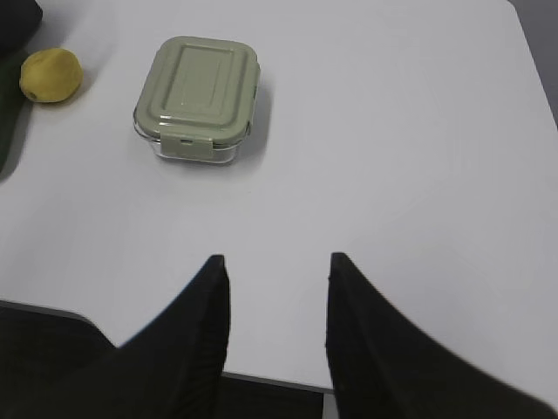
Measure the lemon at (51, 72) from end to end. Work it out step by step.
True span ≈ 5.2 cm
Opposite edges: (51, 49), (51, 101)
Span in the image = 101 - 49 = 52 px
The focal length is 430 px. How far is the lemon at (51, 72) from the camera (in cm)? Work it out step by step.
Depth = focal length × true span / span in the image = 430 × 5.2 / 52 = 43.0 cm
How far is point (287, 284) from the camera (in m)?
0.360
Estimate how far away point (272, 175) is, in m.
0.421
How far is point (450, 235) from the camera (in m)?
0.402
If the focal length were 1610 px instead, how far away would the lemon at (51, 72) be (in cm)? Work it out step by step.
Depth = focal length × true span / span in the image = 1610 × 5.2 / 52 = 161.0 cm
